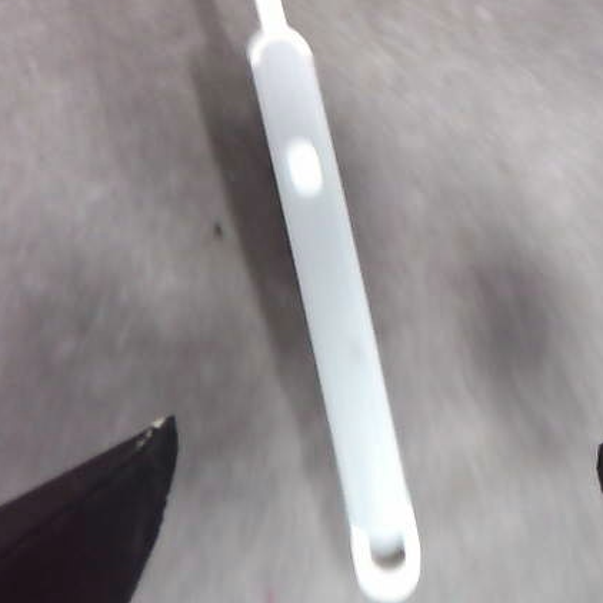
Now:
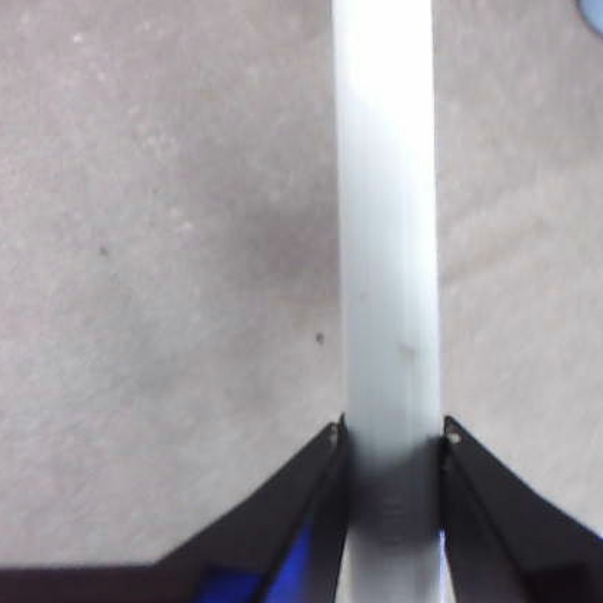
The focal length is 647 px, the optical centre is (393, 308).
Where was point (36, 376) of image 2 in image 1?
out of view
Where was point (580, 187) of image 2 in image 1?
out of view
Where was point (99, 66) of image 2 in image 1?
out of view
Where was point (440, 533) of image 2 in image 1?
on the gripper
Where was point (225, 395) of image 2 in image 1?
out of view
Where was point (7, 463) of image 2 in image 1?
out of view
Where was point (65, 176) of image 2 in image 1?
out of view
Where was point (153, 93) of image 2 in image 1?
out of view
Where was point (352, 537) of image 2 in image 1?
moved
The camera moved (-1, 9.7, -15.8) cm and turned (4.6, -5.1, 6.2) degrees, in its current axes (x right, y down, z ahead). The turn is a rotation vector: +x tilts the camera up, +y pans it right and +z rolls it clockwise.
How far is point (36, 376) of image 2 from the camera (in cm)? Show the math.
Match in image 1: out of view, so can't triangulate
Depth by eye ≈ 32.5 cm
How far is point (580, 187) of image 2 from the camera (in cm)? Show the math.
Match in image 1: out of view, so can't triangulate
Depth by eye ≈ 36.4 cm
